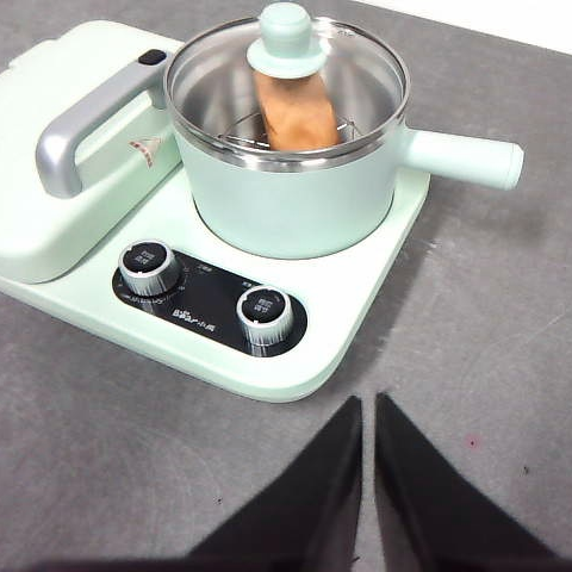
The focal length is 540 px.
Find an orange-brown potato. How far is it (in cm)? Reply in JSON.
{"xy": [293, 110], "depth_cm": 34.6}
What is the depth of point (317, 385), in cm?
33.3
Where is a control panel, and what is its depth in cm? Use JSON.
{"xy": [207, 305], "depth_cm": 34.5}
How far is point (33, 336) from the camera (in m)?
0.39
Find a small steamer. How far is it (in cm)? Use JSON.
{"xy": [286, 191], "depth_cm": 32.1}
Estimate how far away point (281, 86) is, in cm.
33.5
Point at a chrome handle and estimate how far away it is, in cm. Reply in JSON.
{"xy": [89, 125], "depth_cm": 34.4}
